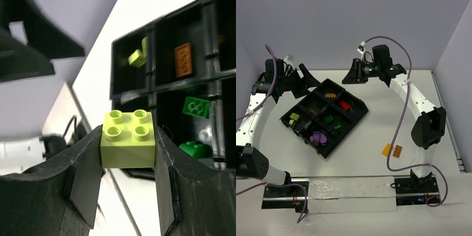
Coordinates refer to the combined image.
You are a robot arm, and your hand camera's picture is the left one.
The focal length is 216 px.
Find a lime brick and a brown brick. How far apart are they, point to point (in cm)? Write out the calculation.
Lime brick: pixel (127, 143), depth ≈ 12.6 cm
Brown brick: pixel (183, 59), depth ≈ 43.7 cm
Difference in the image plane ≈ 14.9 cm
Depth difference = 43.7 - 12.6 = 31.1 cm
Distance = √(difference in the image plane² + depth difference²) = √(14.9² + 31.1²) = 34.5 cm
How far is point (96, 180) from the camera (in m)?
0.115
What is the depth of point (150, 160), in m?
0.133
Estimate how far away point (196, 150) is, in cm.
37.9
